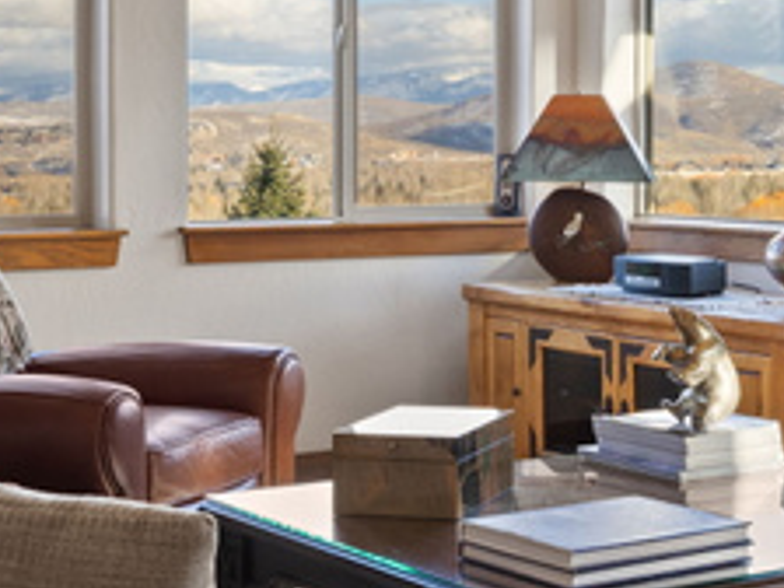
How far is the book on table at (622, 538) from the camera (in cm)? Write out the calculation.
Opposite edges: (466, 549), (725, 515)
True size ≈ 31.9 cm
Size in pixels = √((725 − 466)² + (549 − 515)²) = 261 px
Focal length ≈ 2000 px
Distance = focal length × true size ÷ size in pixels = 2000 × 31.9 ÷ 261 = 244.4 cm
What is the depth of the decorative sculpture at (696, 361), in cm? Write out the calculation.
Opposite edges: (689, 307), (697, 432)
True size ≈ 20.2 cm
Size in pixels = √((697 − 689)² + (432 − 307)²) = 125 px
Distance = focal length × true size ÷ size in pixels = 2000 × 20.2 ÷ 125 = 323.2 cm
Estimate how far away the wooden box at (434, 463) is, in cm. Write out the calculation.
Opposite edges: (331, 460), (515, 464)
True size ≈ 26.5 cm
Size in pixels = √((515 − 331)² + (464 − 460)²) = 184 px
Distance = focal length × true size ÷ size in pixels = 2000 × 26.5 ÷ 184 = 288.0 cm
